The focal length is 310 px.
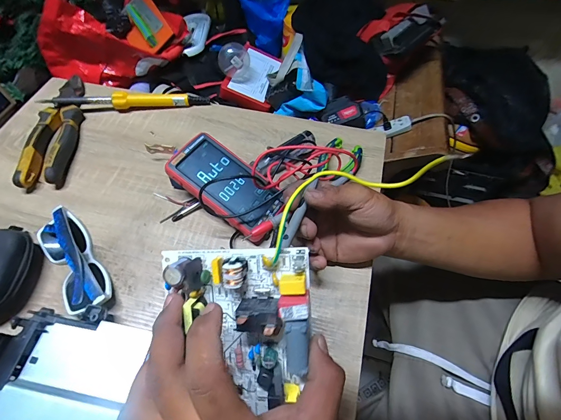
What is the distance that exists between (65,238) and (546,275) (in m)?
0.575

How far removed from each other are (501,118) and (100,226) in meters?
1.130

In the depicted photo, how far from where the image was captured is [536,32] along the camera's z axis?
3.237ft

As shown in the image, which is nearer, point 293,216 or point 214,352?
point 214,352

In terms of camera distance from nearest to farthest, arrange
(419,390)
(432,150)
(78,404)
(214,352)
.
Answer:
(214,352), (78,404), (419,390), (432,150)

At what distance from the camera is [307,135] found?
439 mm

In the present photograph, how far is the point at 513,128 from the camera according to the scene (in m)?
0.969

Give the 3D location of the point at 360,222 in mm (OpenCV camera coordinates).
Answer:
(83, 13, 318)

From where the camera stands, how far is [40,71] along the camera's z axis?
35.01 inches

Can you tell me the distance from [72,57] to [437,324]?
1.090 metres

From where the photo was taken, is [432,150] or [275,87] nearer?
[432,150]

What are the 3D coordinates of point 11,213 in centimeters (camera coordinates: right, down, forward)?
(-35.6, 0.5, 40.6)

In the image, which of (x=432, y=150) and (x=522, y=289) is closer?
(x=522, y=289)

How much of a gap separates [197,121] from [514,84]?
107.1 cm

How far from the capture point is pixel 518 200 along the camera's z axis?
402mm

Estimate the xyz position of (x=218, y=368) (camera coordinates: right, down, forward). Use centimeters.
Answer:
(-3.5, 9.0, 17.4)

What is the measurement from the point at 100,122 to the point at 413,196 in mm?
981

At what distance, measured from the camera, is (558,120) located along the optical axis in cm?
118.1

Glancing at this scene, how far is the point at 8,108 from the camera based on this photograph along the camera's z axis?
2.462ft

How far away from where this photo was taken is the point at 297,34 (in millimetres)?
827

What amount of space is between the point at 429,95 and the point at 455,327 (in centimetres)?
64.8

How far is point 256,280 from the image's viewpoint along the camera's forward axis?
234 mm

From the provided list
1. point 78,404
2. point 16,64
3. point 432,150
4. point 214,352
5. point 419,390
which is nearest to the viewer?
point 214,352
